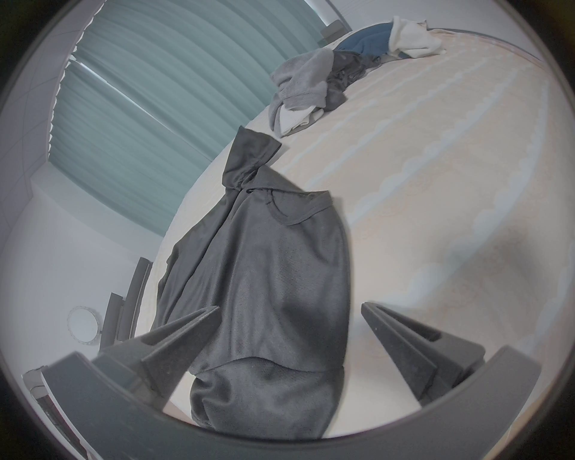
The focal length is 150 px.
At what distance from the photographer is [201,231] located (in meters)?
0.36

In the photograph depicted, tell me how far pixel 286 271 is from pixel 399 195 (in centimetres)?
11.7

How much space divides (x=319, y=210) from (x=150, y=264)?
8.794 feet

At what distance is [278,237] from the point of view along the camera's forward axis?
0.17m

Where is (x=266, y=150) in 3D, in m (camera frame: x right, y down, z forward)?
(-0.036, -0.144, 0.261)

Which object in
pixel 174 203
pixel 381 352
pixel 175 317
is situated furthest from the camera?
pixel 174 203

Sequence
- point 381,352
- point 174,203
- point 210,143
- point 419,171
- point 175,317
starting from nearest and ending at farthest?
point 381,352 < point 419,171 < point 175,317 < point 210,143 < point 174,203

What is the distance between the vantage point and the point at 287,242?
0.518ft

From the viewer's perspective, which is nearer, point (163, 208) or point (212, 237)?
point (212, 237)

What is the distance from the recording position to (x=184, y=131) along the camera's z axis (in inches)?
46.00

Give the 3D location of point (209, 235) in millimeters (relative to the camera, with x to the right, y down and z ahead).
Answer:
(-161, 12, 303)

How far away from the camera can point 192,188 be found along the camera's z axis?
1.17 metres

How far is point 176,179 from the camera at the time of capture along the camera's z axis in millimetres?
1513

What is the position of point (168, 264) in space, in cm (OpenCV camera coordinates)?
(-38.3, 11.1, 42.2)

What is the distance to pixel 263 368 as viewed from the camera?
98 millimetres

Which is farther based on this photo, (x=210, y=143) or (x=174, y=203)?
(x=174, y=203)

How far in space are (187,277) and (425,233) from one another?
0.38 m

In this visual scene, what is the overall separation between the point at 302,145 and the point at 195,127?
153.6 centimetres

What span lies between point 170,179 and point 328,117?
76.27 inches

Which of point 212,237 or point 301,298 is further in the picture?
point 212,237

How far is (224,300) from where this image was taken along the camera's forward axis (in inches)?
6.96

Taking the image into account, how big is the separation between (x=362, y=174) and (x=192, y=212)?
2.159ft

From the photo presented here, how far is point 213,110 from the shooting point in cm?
109.9
